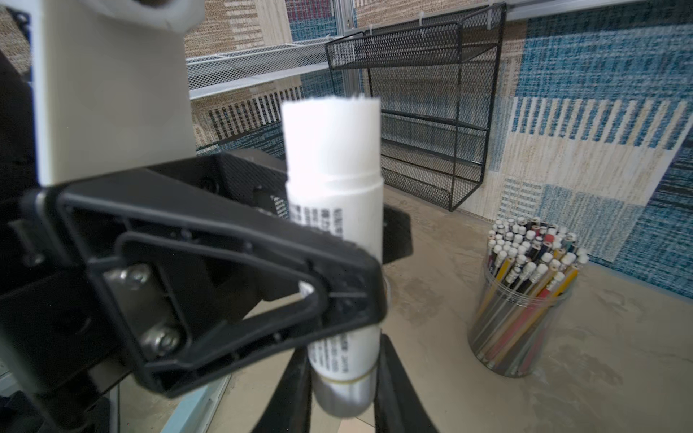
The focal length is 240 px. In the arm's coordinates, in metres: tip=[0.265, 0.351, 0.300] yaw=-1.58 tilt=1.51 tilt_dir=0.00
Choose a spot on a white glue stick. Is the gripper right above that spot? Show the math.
White glue stick: pixel (330, 127)
Where the gripper would land: (340, 352)
Error right in the picture ≈ 0.010 m (measured in the arm's xy plane; from this camera angle, the point appears left of the landing spot)
Error up in the picture ≈ -0.003 m
Picture right, in the arm's axes = (cos(yaw), sin(yaw)) = (cos(-1.58), sin(-1.58)) = (-0.009, -1.000)
Picture up, in the arm's axes = (-sin(yaw), cos(yaw)) = (1.000, -0.009)
Move = error right × picture right + error up × picture up = 0.010 × (-0.009, -1.000) + (-0.003) × (1.000, -0.009) = (-0.003, -0.010) m
Goal = tip + move = (0.265, 0.351) + (-0.003, -0.010) = (0.262, 0.341) m
Distance to move = √((-0.003)² + (-0.010)²) = 0.010 m
Lined up (within 0.02 m)? 0.010 < 0.02, so yes
